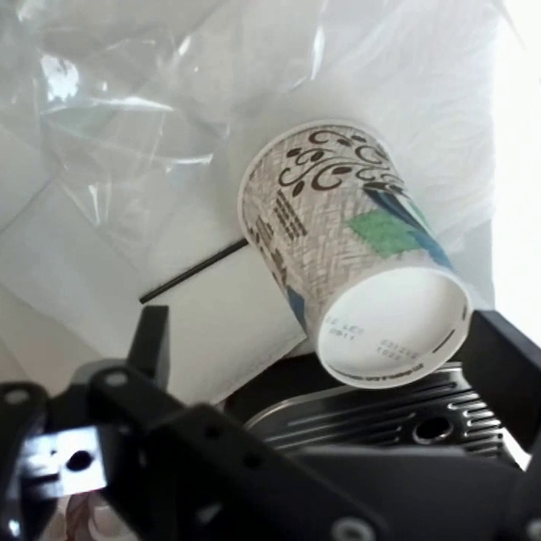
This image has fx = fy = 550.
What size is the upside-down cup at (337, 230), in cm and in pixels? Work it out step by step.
True size ~ 13.7 cm
Opposite edges: (280, 135), (424, 375)
Apparent size = sqrt((424 - 280)**2 + (375 - 135)**2) = 280 px
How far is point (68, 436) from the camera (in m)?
0.111
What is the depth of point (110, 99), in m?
0.267
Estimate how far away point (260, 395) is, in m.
0.362
